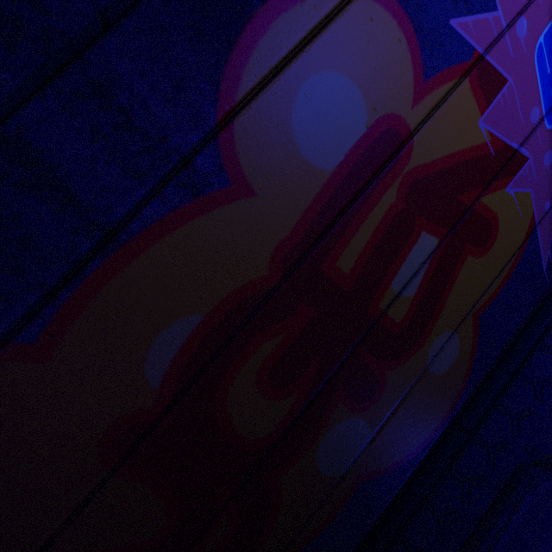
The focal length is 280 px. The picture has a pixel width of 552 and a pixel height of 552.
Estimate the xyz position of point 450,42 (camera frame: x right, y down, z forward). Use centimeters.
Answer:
(119, -159, 189)

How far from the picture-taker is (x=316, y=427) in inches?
86.1

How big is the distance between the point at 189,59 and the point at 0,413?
193cm

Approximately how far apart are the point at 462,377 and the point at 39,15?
12.8 ft

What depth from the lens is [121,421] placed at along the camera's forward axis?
1.57 metres

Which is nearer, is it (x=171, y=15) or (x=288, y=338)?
(x=171, y=15)

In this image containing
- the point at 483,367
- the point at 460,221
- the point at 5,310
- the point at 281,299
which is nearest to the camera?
the point at 5,310

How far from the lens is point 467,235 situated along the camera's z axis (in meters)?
2.39

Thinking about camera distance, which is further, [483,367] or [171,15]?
[483,367]

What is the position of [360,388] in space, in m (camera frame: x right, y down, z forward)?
(0.71, 0.93, 2.29)

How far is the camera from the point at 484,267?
2590mm

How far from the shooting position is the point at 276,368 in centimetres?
191

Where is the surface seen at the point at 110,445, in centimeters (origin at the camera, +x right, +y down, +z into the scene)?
(-94, 97, 158)

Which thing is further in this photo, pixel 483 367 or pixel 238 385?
pixel 483 367

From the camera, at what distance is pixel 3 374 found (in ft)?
4.28

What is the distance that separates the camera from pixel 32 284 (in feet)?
4.18

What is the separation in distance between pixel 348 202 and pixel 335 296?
25.8 inches

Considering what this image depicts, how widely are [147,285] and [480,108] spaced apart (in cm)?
272

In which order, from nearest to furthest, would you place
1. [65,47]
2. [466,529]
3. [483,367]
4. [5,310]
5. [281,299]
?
[65,47] → [5,310] → [281,299] → [466,529] → [483,367]

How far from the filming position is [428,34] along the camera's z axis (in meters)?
1.80

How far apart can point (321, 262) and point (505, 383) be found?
2685 millimetres

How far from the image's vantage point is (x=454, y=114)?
6.70 feet

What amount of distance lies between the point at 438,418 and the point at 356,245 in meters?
2.21
